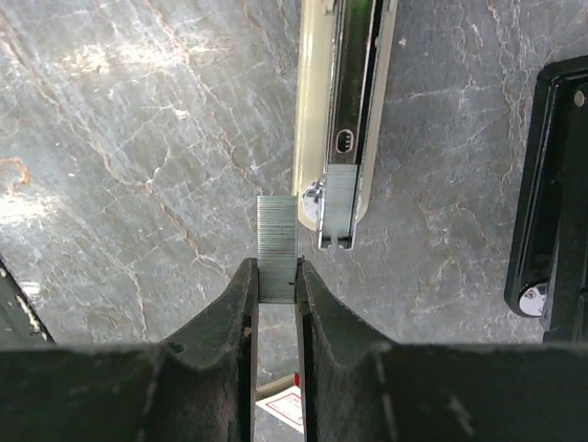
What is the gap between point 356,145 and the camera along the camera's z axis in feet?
0.513

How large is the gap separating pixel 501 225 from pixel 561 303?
46 millimetres

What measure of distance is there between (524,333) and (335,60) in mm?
227

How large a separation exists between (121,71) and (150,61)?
0.014m

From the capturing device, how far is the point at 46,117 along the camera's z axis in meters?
0.178

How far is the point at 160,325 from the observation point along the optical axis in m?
0.265

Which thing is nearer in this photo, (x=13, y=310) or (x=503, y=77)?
(x=503, y=77)

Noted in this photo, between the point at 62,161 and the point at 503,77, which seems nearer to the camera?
the point at 503,77

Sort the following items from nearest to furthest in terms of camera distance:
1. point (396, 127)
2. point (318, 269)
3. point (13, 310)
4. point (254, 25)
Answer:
1. point (254, 25)
2. point (396, 127)
3. point (318, 269)
4. point (13, 310)

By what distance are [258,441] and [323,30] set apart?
339 mm

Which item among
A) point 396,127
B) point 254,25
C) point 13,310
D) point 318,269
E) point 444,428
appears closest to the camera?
point 444,428

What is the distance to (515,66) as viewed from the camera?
0.166m

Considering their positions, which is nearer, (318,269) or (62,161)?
(62,161)

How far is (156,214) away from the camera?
0.693ft

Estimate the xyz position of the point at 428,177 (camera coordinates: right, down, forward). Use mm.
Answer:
(64, -21, 198)

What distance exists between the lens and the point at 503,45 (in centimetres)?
16.1

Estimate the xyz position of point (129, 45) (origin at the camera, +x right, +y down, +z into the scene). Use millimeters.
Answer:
(-66, -70, 160)

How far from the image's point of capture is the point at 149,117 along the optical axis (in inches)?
7.03

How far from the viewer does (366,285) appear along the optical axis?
0.242m

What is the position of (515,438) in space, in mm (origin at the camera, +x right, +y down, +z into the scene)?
(16, 16, 31)

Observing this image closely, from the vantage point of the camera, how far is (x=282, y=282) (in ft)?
0.442

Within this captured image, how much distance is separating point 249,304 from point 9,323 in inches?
9.58

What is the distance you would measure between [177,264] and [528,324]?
22.2cm
